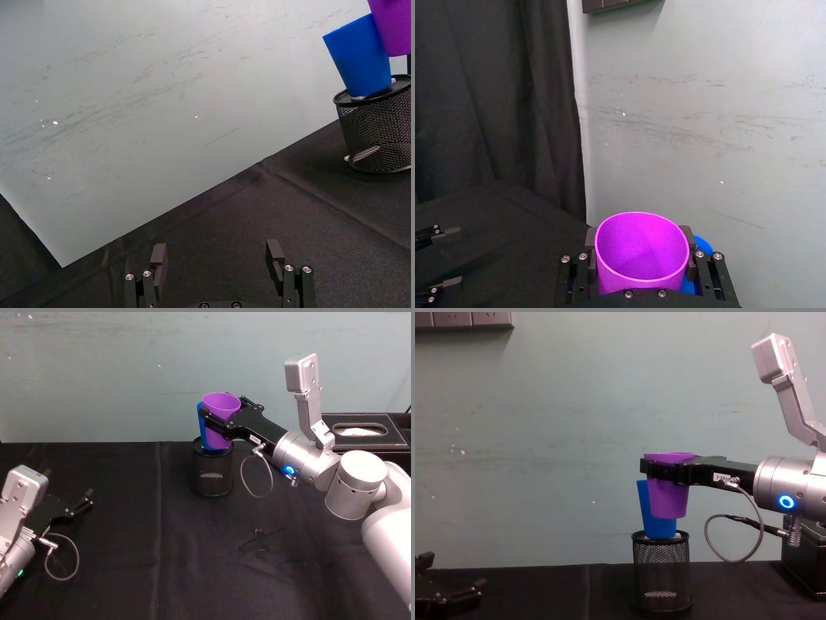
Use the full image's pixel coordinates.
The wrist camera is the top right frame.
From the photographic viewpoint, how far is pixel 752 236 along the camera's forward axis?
0.62m

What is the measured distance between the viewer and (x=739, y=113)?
559 millimetres

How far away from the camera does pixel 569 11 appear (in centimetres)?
79.6

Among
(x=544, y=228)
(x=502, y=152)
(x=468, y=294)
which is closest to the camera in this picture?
(x=468, y=294)

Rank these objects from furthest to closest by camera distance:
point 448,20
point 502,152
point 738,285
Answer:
point 502,152
point 738,285
point 448,20

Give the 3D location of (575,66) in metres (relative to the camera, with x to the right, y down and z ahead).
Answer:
(-0.152, -0.300, 0.857)

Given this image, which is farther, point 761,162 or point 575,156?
point 575,156

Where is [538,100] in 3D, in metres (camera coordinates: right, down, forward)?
(-0.267, -0.175, 0.828)

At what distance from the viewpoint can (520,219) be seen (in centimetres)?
59.3

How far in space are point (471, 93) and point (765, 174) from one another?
78.2cm

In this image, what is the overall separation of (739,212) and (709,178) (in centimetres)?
10.9

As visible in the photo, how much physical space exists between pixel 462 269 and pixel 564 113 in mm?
550

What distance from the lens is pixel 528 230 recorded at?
0.55m

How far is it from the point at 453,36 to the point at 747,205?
849 mm

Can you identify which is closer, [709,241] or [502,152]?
[709,241]

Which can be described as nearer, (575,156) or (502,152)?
(502,152)

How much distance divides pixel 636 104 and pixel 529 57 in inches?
14.23

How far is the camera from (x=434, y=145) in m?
0.68

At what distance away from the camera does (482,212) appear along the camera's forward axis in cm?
62.7

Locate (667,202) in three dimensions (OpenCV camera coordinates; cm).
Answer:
(14.5, 14.6, 77.7)

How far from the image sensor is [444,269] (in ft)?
1.48

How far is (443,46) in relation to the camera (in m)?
0.63

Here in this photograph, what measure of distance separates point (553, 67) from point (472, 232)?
53.7 centimetres
